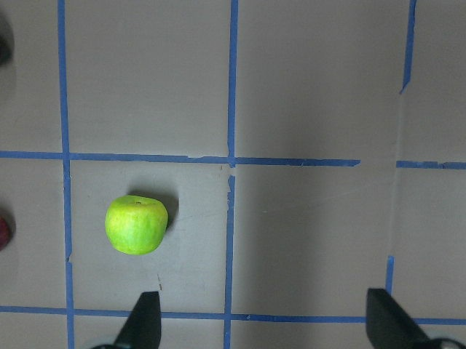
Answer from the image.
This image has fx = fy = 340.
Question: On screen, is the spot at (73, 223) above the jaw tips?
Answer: Yes.

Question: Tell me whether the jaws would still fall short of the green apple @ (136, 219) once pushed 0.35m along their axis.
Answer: No.

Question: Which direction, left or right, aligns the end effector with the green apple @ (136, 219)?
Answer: Left.

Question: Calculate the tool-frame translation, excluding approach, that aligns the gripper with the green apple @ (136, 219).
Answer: Left by 0.138m; down by 0.028m.

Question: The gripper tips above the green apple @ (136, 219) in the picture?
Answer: No.

